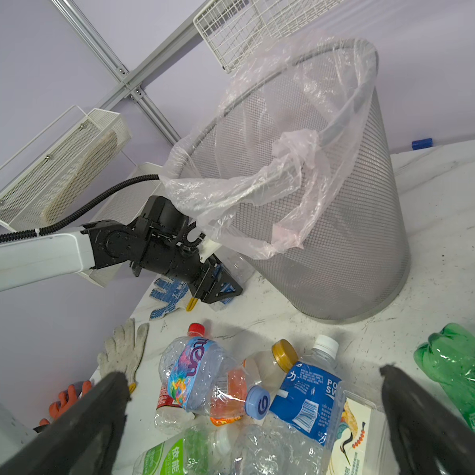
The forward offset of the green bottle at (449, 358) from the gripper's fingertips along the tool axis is 11.0 cm.
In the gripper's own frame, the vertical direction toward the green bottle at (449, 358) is down.
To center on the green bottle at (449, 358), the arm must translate right.
